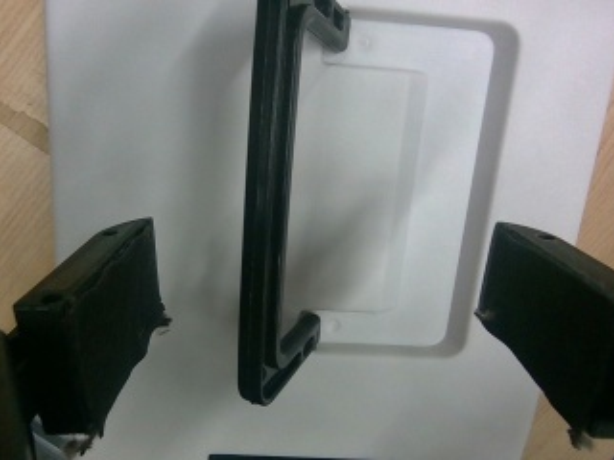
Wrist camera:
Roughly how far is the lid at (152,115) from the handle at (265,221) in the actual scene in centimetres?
6.2 centimeters
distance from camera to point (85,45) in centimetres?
12.2 centimeters
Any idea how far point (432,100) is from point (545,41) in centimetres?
3.8 centimeters
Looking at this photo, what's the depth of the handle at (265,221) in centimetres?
9.5 centimeters
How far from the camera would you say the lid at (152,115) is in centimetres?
12.8 centimeters
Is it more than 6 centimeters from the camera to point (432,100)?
yes
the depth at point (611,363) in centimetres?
6.8 centimeters
